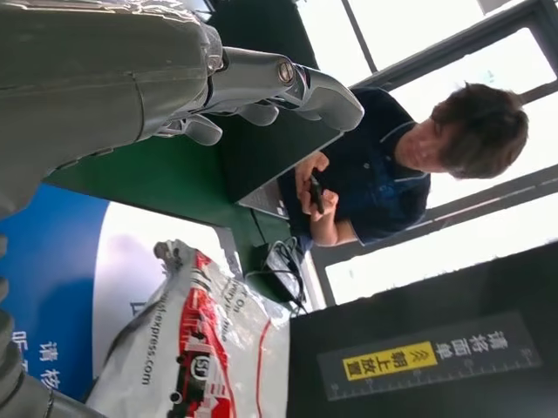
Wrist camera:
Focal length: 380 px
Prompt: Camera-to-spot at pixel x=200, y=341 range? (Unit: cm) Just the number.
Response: 26.8

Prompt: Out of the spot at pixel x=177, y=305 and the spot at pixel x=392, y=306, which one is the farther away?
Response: spot at pixel x=392, y=306

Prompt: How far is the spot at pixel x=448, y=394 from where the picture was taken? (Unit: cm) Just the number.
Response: 37.2

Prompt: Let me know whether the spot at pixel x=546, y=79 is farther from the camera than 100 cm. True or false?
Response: true

